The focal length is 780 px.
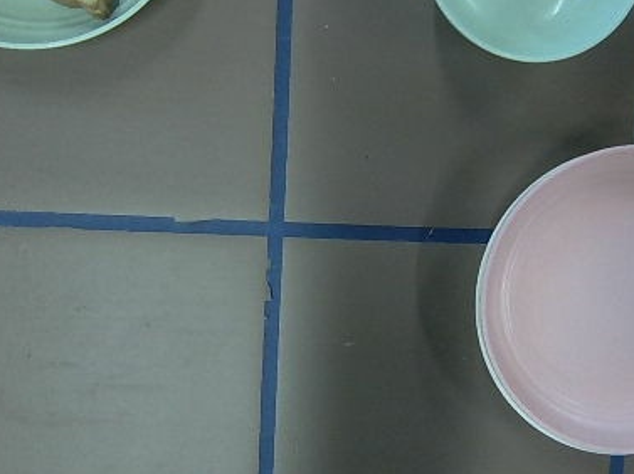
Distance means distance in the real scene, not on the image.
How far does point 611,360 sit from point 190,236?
0.959 feet

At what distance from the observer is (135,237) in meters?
0.51

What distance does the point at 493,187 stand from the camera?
1.681ft

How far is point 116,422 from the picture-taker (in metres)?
0.52

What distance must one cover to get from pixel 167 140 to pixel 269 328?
13.9 centimetres

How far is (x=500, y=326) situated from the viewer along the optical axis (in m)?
0.50

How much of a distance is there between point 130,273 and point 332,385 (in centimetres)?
15.1

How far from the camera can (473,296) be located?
1.700ft

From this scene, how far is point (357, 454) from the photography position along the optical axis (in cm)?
52.7

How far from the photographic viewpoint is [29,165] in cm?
51.0

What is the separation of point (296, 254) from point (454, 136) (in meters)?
0.13

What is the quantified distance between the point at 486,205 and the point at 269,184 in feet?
0.47

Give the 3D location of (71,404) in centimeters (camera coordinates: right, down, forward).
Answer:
(-15.8, 10.8, 52.3)

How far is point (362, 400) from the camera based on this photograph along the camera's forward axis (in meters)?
0.52

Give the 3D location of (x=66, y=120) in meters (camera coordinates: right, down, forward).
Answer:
(-0.157, -0.074, 0.508)

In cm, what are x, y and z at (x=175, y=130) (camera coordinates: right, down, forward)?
(-9.0, -6.9, 50.9)

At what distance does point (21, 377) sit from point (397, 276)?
25.1 centimetres

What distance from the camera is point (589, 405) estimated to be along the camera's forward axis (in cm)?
51.2
